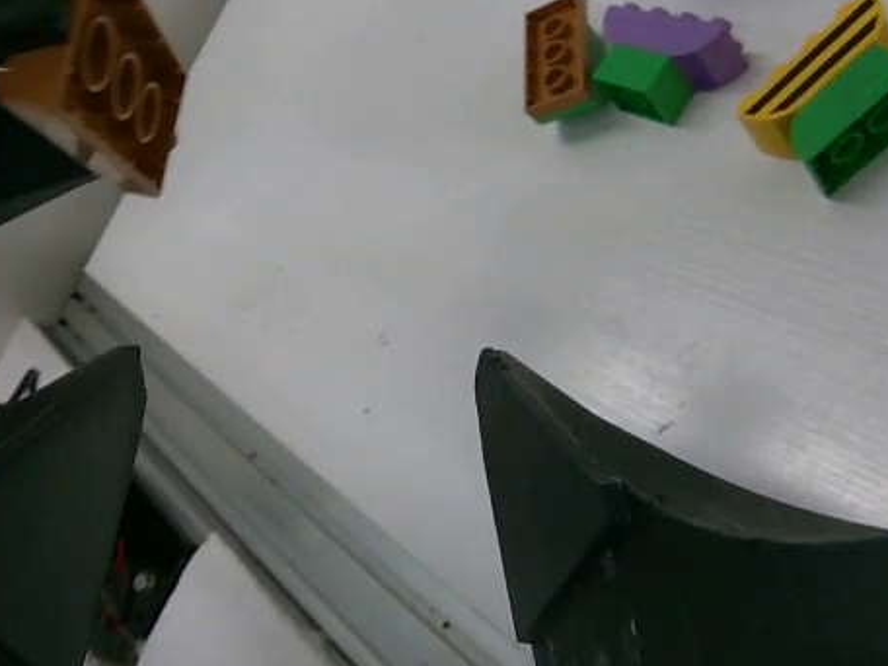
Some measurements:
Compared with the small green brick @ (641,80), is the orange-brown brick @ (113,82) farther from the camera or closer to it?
closer
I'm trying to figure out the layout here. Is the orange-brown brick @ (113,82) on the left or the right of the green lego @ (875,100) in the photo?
left
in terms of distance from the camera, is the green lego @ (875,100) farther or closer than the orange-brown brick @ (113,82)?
farther
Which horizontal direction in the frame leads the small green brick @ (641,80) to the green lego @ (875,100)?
right
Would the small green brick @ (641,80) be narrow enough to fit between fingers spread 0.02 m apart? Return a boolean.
False
